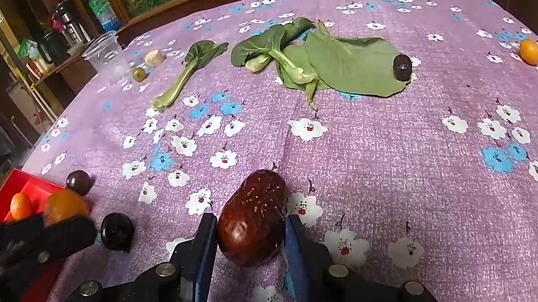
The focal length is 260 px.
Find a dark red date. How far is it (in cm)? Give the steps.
Pixel: (252, 208)
Edges: (220, 213), (284, 222)
Span in pixels = sqrt((284 - 220)^2 + (222 - 213)^2) = 65 px
Real span ≈ 3.0 cm
Distance = focal length * real span / span in pixels = 260 * 3.0 / 65 = 12.0 cm
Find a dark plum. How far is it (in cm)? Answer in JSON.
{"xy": [117, 231], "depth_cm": 15.6}
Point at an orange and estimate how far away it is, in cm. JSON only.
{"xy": [64, 205], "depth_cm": 11.7}
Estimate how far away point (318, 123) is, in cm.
18.8
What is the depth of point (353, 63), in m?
0.225
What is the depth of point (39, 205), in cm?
24.2
